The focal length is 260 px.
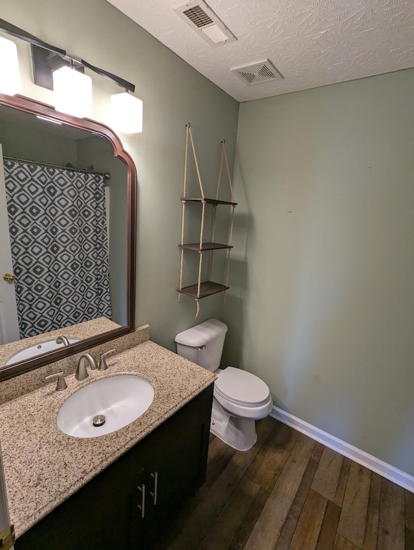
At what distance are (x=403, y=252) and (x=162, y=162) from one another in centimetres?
146

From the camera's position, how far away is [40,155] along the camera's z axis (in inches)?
40.4

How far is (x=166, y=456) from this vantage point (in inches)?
43.6

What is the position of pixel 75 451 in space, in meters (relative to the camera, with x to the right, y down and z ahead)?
(-0.43, 0.58, 0.85)

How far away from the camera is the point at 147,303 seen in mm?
1570

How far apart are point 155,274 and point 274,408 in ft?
4.95

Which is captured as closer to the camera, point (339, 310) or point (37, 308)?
point (37, 308)

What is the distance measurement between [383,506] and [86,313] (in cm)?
202

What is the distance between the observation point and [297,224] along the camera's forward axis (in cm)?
180

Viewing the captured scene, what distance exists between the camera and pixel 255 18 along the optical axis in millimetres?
1082

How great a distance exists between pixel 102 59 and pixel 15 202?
2.39 feet

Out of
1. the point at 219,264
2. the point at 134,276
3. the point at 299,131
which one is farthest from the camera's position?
the point at 219,264

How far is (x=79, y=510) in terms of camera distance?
79 cm

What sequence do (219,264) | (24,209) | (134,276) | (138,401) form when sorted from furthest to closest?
1. (219,264)
2. (134,276)
3. (138,401)
4. (24,209)

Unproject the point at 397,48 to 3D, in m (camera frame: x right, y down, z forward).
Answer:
(0.89, -1.06, 1.20)

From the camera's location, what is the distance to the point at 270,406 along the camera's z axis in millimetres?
1731

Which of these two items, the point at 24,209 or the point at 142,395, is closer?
the point at 24,209

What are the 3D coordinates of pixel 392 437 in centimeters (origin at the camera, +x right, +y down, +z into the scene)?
(119, 104, 165)

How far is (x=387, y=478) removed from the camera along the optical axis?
1684mm

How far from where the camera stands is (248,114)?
188cm

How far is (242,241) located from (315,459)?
5.39ft

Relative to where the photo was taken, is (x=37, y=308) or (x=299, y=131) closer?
(x=37, y=308)

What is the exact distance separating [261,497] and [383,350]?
115 centimetres
